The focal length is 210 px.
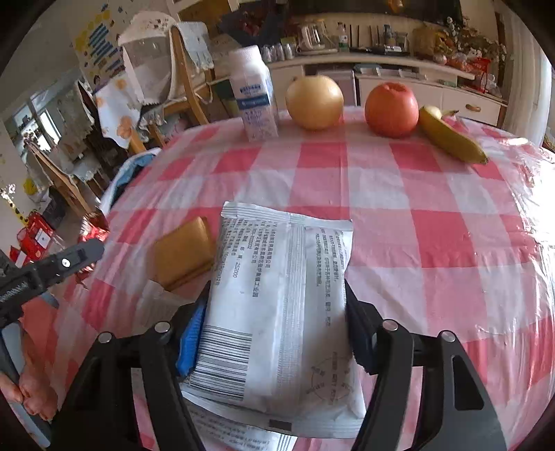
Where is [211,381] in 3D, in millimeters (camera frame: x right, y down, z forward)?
(-28, 63, 69)

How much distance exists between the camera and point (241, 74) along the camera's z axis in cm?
21.1

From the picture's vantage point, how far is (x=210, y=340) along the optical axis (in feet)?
0.259

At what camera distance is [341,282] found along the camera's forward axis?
0.329ft

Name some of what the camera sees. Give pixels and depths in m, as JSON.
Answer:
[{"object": "orange fruit", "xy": [391, 109], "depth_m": 0.197}, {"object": "white printed packet", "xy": [274, 249], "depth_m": 0.111}, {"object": "yellow pear", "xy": [314, 102], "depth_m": 0.232}, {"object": "red packet", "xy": [95, 227], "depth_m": 0.124}, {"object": "banana", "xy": [451, 138], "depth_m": 0.177}, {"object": "flat yellow packet", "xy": [184, 253], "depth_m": 0.171}]

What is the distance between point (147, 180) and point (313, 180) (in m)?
0.279

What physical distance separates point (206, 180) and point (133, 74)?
1126 mm

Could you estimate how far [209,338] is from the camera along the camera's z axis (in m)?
0.079

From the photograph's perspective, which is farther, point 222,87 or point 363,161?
point 222,87

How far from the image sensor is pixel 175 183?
0.268m

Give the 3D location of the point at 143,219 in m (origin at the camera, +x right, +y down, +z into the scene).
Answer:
(-0.174, -0.013, 0.235)

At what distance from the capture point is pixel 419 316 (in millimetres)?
107

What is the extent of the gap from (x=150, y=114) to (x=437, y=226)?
1501 millimetres

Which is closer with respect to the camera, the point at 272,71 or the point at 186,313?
the point at 186,313

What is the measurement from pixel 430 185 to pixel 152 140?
162.0 cm

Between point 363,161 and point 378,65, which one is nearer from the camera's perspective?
point 363,161

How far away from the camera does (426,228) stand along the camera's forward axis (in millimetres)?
144

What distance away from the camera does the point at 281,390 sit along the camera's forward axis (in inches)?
2.77
